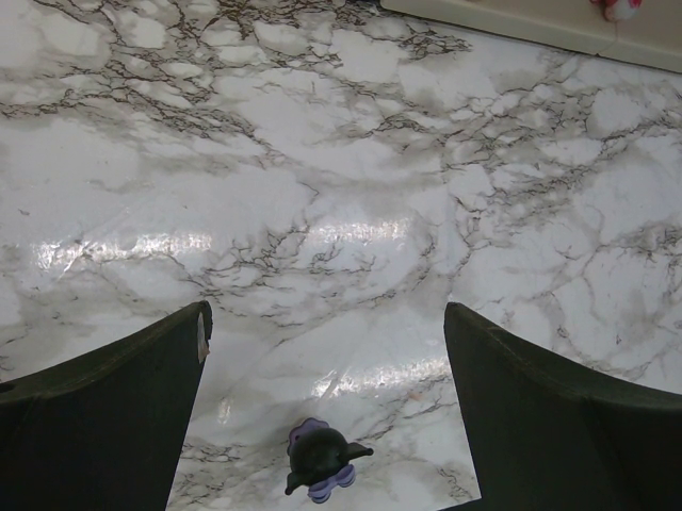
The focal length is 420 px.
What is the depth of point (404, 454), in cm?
31.7
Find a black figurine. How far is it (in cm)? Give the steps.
Position in the image: (321, 455)
Opposite edges: (287, 447), (350, 484)
Size in pixels = √((350 - 287)² + (484 - 447)²) = 73 px
True size ≈ 4.4 cm
Depth = focal length · true size / size in pixels = 420 · 4.4 / 73 = 25.3 cm
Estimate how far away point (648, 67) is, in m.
0.431
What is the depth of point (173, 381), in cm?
11.8
